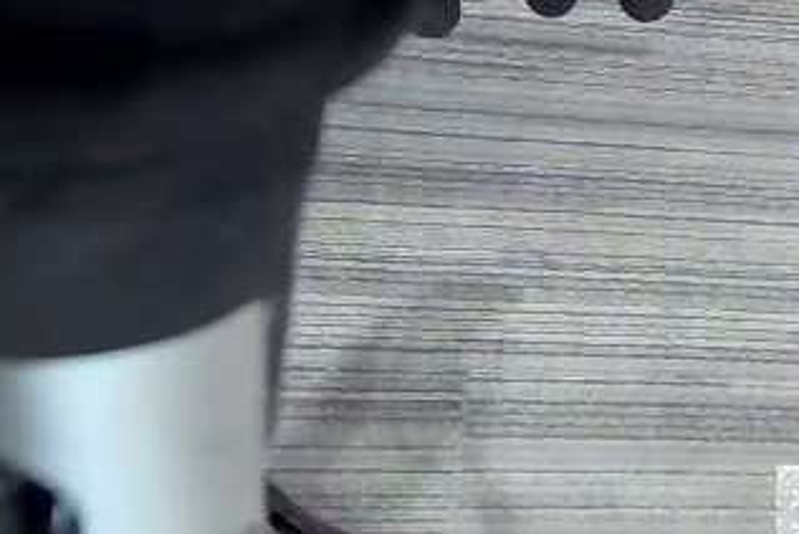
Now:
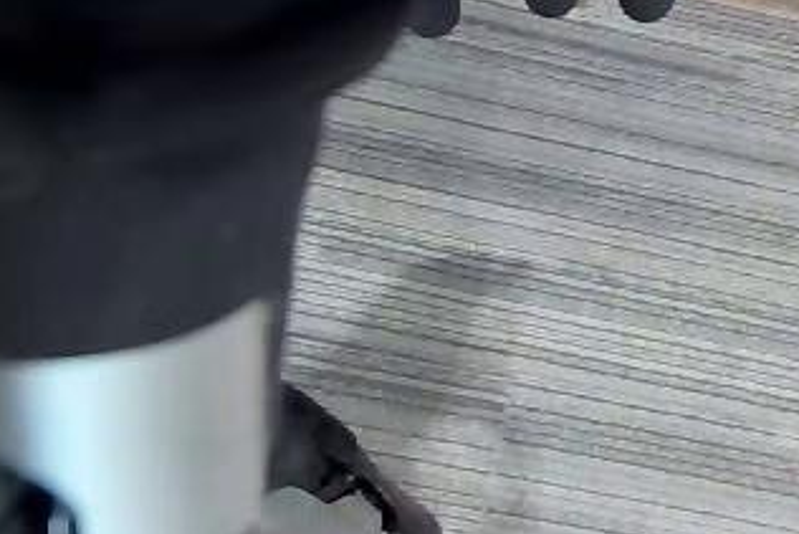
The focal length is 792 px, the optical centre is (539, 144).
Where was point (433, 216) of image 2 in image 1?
[366, 226]
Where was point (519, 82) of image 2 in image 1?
[434, 82]
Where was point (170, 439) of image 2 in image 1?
on the gripper
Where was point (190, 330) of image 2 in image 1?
on the gripper
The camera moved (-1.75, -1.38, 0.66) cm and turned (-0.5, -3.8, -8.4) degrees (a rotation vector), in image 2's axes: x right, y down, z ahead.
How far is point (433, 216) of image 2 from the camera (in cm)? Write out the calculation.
Match in image 1: (366, 226)
Lens distortion: small
Corrected for the turn = (366, 226) rotated by (0.5, 3.8, 8.4) degrees = (411, 196)
Parallax in x = 411 − 433 = -22 px
Pixels from centre = 411 − 539 = -128 px
Depth = (focal length × move right − pixels from centre × move ahead) ÷ parallax = (792 × (-1.75) − (-128) × 0.66) ÷ (-22) = (-1386 − (-84.48)) ÷ (-22) = -1301.52 ÷ (-22) = 59.2 cm
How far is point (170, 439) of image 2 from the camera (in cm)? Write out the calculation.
Match in image 1: it moves with the camera, so can't triangulate
Depth by eye ≈ 6.4 cm
